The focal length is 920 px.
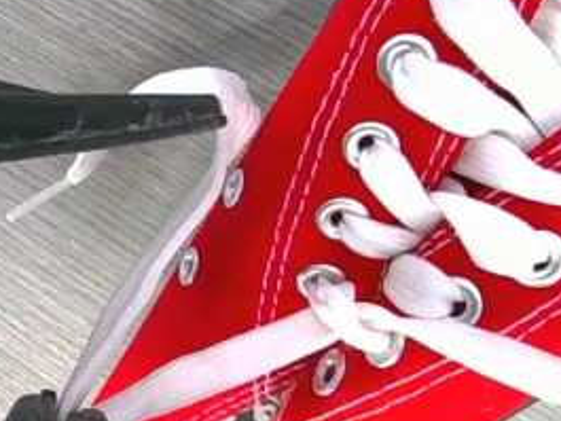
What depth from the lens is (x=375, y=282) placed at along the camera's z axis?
0.18 m

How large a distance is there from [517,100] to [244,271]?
59 millimetres

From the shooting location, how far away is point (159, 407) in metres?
0.19

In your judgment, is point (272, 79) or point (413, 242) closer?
point (413, 242)

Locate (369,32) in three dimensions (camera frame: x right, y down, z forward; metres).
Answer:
(0.014, -0.030, 0.165)

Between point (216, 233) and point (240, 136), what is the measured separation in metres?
0.02

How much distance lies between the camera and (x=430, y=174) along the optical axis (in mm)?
172

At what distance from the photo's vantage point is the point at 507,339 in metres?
0.17

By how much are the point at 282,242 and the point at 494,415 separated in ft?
0.17

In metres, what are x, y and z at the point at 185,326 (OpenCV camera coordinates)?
(-0.021, 0.025, 0.200)

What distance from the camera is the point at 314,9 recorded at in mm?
212

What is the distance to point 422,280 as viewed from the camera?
0.17 meters

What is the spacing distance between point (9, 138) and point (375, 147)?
68 millimetres

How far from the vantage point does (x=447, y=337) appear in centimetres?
17.0

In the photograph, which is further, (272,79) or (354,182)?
(272,79)

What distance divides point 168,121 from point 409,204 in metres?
0.05

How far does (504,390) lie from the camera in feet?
0.58

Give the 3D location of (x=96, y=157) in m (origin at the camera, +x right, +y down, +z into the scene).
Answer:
(-0.049, -0.014, 0.243)

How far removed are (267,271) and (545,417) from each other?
8.5 centimetres

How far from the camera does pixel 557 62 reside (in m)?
0.16
